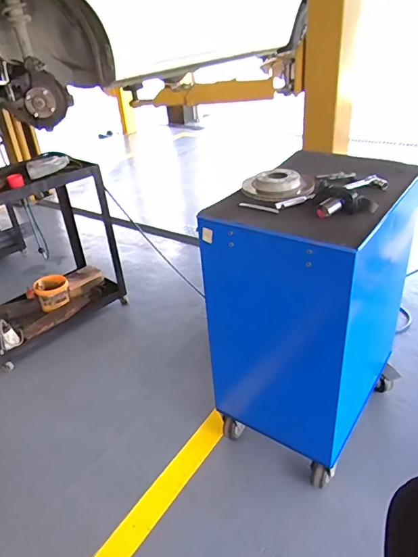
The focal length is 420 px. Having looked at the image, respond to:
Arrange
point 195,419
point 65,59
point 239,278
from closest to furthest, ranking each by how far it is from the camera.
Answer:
point 239,278 < point 195,419 < point 65,59

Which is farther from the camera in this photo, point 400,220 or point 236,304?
point 400,220

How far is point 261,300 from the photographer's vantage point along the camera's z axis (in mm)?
1252

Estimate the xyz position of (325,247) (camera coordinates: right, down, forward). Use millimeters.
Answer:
(276, -73, 1004)

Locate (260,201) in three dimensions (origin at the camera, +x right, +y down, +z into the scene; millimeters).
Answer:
(150, -228, 1248)

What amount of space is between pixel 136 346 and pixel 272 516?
1030mm

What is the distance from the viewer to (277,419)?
1.448 meters

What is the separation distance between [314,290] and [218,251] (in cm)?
29.1

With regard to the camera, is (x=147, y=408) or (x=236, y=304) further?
(x=147, y=408)

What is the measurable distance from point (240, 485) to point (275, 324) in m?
0.639

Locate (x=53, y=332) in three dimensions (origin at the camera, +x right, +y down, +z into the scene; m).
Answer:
(-0.832, 0.287, 2.265)

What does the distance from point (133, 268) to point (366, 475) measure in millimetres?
1900

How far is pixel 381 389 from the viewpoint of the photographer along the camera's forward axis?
1.799 meters

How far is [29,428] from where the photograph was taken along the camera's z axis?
1.948 meters

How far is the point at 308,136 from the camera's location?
2406 millimetres

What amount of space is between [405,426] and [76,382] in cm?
149.2

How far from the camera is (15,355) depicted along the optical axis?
217.3 centimetres

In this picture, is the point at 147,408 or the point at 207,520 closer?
the point at 207,520

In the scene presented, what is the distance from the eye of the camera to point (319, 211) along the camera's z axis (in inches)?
44.32

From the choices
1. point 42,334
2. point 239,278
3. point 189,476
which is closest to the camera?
point 239,278

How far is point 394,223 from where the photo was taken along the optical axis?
202.3cm

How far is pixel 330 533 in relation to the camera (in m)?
1.359

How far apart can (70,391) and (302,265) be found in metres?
1.432
